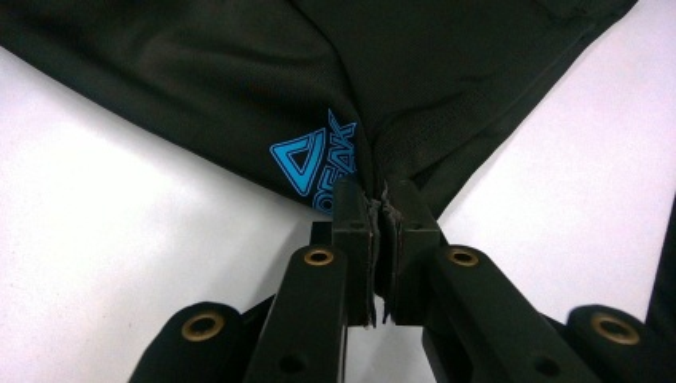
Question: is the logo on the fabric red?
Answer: No, the logo is blue.

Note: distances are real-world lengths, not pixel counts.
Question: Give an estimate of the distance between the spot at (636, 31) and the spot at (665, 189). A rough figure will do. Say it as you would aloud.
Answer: Eight centimetres.

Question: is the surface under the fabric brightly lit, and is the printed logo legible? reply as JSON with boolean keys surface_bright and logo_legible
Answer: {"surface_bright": true, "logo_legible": true}

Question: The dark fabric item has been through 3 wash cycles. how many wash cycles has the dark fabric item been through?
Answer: It has been through 3 wash cycles.

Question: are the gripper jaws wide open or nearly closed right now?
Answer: The gripper jaws are nearly closed, with only a narrow gap between them.

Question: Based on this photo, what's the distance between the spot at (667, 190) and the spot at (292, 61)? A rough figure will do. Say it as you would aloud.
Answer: Fifteen centimetres.

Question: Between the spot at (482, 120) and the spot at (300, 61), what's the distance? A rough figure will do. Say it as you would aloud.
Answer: Eight centimetres.

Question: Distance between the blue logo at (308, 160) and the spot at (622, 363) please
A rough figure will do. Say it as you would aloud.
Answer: Nine centimetres.

